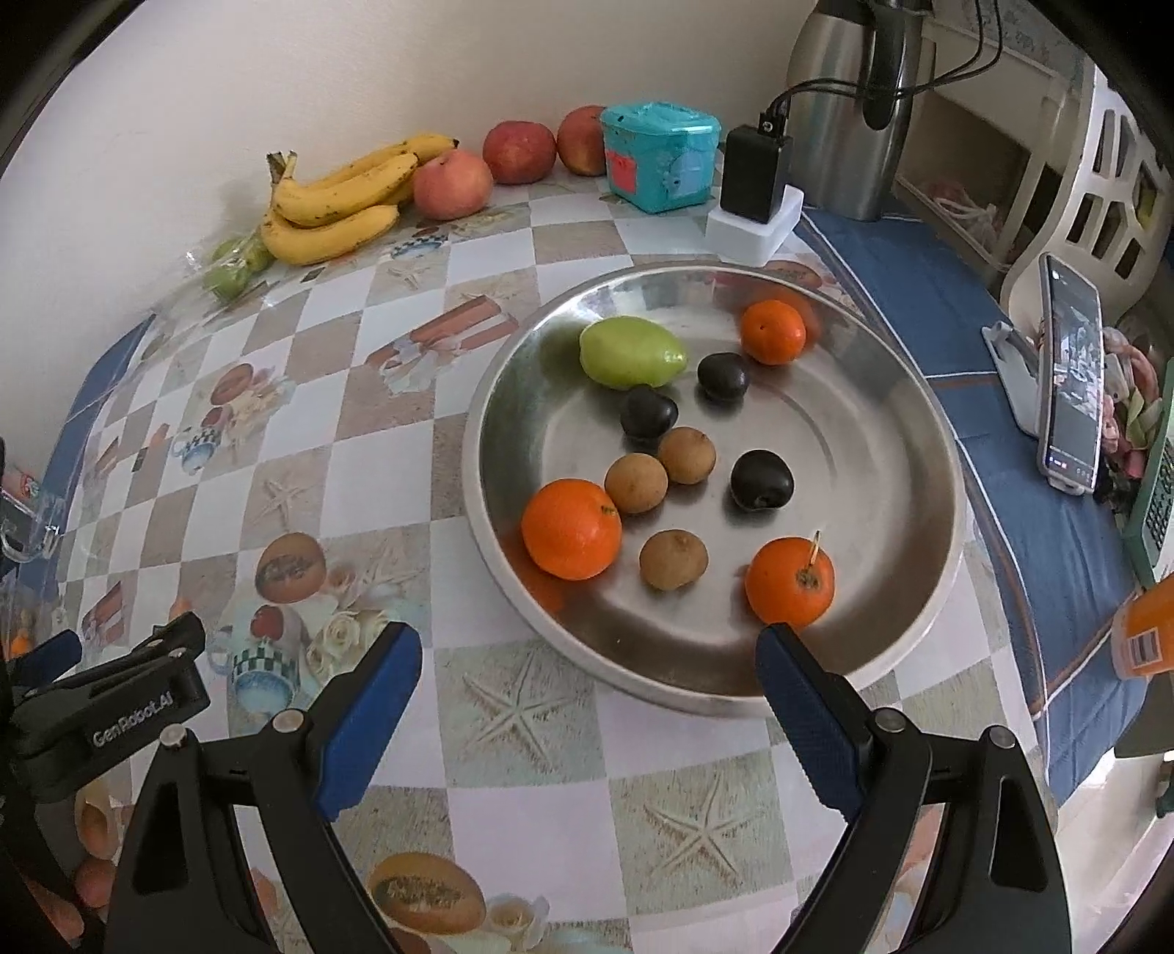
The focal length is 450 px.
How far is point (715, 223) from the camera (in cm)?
26.8
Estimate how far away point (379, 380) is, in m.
0.254
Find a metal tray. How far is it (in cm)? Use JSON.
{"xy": [858, 425], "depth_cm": 20.9}
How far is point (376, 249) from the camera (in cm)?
32.8
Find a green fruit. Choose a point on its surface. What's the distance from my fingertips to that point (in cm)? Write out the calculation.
Where the fingertips would meet: pixel (588, 628), depth ≈ 12.9 cm
Green fruit: pixel (625, 352), depth ≈ 20.4 cm
Forward = object depth − fingertip depth = 20.4 − 12.9 = 7.5 cm
Right of the fingertips ≈ 1.8 cm
Down from the fingertips ≈ -10.9 cm
Straight-line distance = √(forward² + right² + down²) = √(7.5² + 1.8² + (-10.9)²) = 13.4 cm
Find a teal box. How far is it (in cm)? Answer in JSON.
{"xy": [662, 147], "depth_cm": 25.5}
